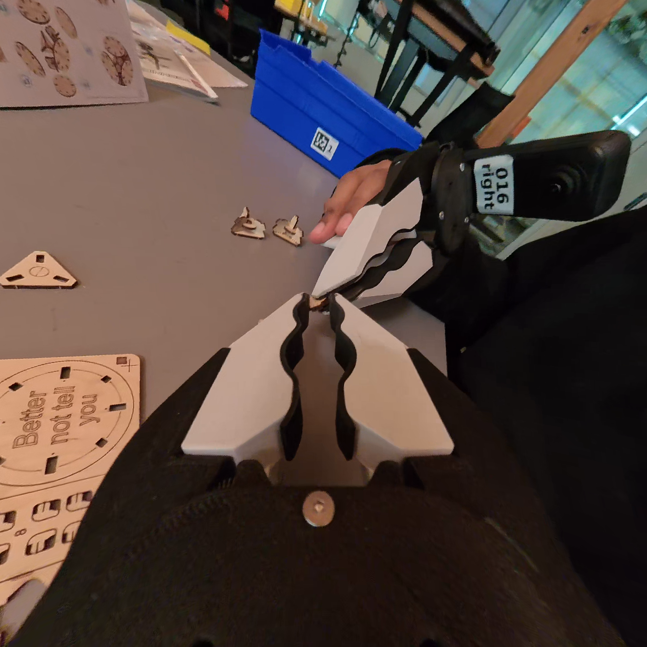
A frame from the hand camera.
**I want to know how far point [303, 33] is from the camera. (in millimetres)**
Point [303, 33] is at a depth of 3349 mm.

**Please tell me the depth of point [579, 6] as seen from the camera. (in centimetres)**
The camera is separated from point [579, 6] by 343.8 cm.

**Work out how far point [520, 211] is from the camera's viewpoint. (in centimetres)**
In camera coordinates, point [520, 211] has a depth of 18.8 cm.

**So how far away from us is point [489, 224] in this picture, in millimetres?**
The range from the camera to point [489, 224] is 4046 mm.

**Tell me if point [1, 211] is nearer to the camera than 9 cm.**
nope

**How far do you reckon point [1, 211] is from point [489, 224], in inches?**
Measured point to point, point [1, 211] and point [489, 224] are 193.5 in apart.

